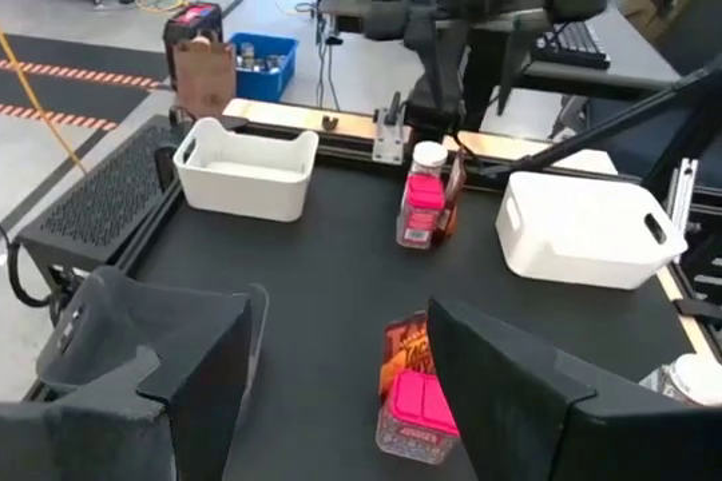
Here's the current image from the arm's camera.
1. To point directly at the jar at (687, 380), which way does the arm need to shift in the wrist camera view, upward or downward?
Down.
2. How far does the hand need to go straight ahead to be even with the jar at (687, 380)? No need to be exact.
~22 cm.
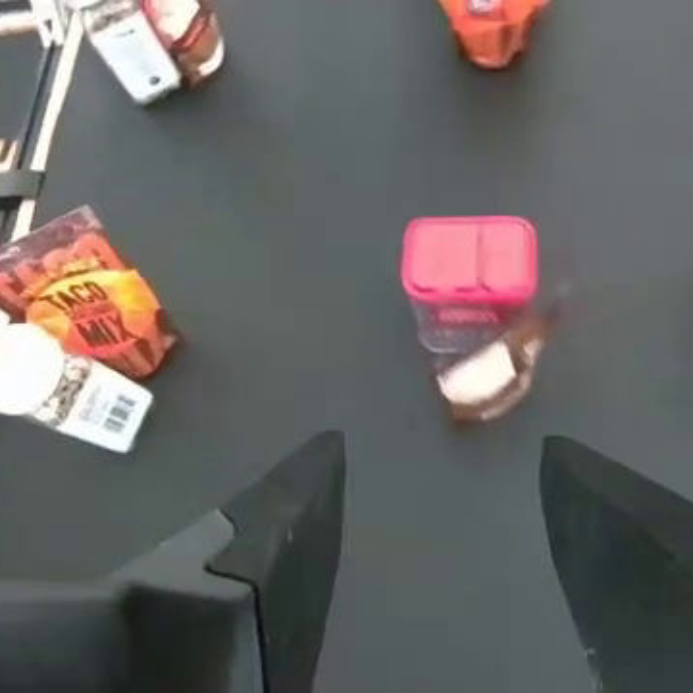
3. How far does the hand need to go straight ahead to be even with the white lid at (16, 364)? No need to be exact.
~20 cm.
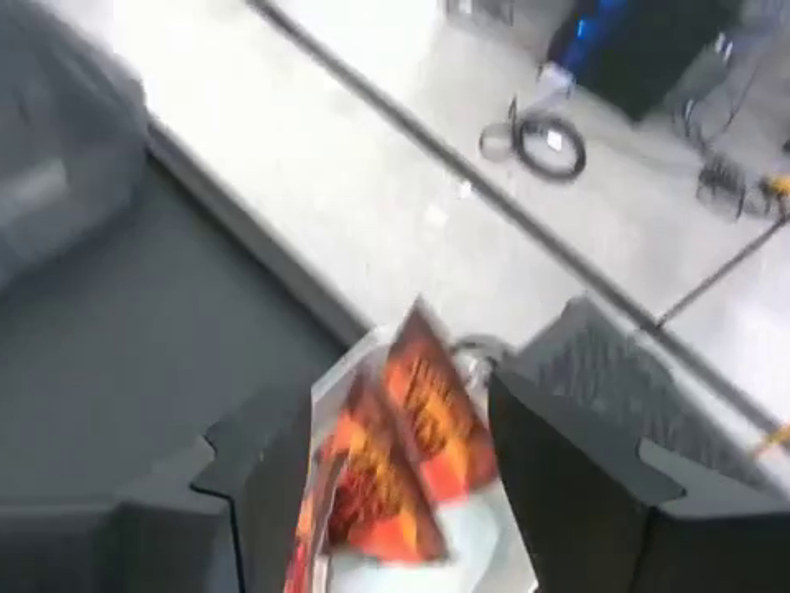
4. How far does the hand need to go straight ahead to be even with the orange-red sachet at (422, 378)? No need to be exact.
~12 cm.
